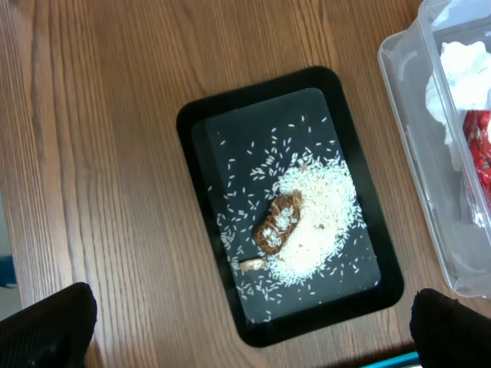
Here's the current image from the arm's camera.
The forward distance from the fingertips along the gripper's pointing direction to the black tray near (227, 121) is 32 cm.
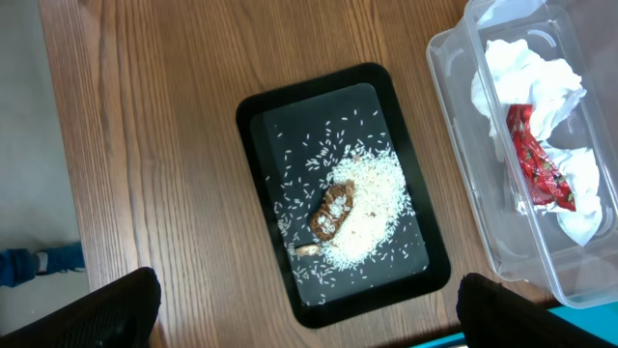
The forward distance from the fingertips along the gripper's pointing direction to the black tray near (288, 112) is 32 cm.
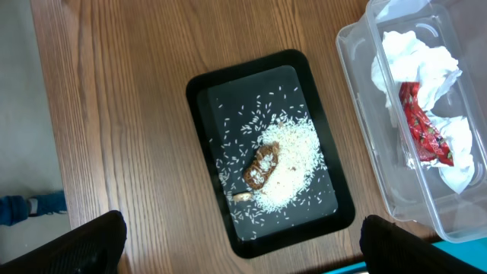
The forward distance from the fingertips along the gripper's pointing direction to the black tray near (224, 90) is 32 cm.
